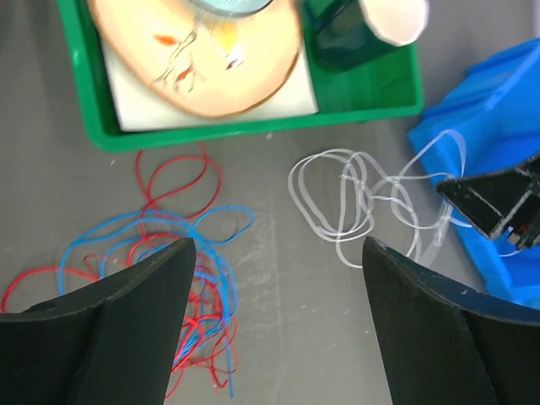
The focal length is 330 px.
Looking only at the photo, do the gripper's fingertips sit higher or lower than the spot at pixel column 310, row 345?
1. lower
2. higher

2

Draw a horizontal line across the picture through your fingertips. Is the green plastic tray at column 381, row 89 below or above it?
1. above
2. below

1

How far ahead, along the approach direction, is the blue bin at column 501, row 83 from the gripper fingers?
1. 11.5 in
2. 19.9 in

1

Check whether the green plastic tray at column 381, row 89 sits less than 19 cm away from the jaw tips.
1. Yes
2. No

2

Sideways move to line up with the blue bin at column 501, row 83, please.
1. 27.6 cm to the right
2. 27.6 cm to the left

1

